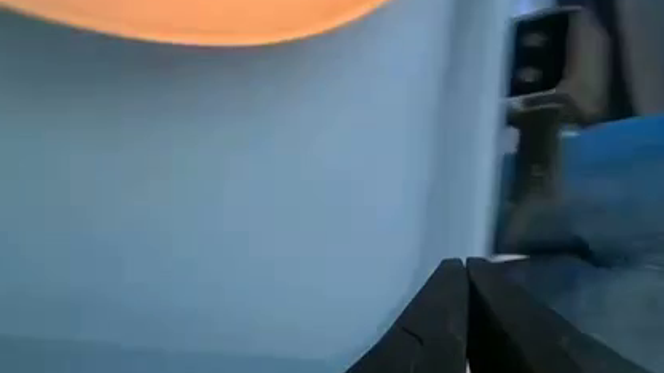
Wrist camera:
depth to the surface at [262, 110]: 19.6cm.
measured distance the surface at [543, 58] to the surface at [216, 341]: 18.5cm.
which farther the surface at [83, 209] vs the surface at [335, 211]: The surface at [335, 211].
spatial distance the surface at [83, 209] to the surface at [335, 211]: 9.0cm.
